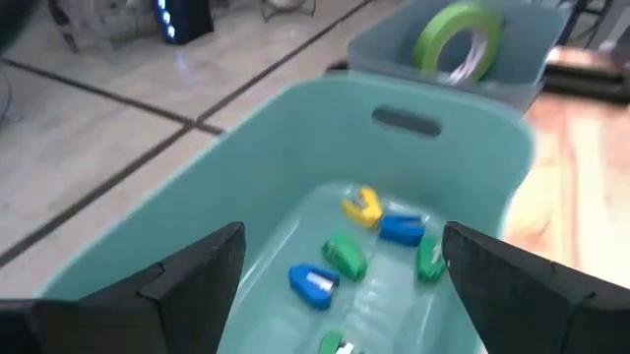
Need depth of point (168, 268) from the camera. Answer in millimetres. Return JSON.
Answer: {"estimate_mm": 70}
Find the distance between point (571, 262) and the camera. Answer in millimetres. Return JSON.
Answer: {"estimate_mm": 266}
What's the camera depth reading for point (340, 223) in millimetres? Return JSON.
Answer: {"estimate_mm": 302}
